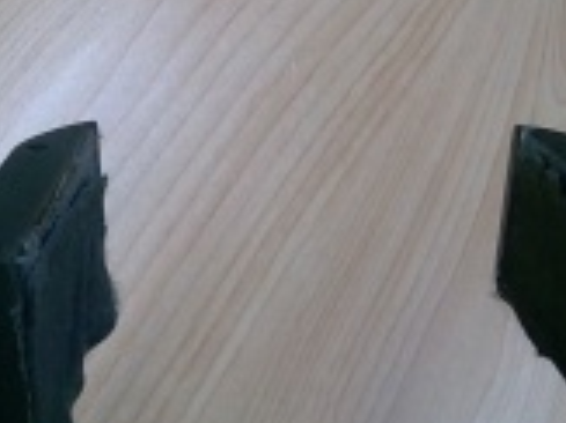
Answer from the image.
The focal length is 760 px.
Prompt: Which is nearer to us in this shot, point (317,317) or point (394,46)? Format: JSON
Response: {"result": "point (317,317)"}

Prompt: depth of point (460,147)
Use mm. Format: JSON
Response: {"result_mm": 237}

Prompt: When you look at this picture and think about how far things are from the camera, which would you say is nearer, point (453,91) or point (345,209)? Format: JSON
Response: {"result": "point (345,209)"}

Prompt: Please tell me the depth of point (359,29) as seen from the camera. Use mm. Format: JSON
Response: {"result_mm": 242}

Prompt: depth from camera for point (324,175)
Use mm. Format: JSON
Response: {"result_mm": 215}

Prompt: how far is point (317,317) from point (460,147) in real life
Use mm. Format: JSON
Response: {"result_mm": 77}

